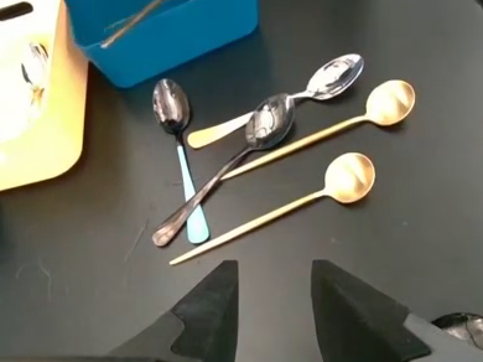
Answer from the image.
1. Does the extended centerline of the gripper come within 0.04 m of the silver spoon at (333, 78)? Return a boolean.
false
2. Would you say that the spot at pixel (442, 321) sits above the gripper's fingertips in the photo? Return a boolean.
false
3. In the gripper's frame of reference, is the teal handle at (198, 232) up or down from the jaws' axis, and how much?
down by 0.077 m
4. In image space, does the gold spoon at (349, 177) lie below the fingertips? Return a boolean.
false
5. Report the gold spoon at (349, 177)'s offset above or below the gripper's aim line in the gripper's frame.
down by 0.029 m
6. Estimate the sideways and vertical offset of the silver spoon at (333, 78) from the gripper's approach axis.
right by 0.075 m / up by 0.041 m
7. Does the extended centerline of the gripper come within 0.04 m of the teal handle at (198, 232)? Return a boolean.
false
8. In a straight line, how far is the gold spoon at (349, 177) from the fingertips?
approximately 0.217 m
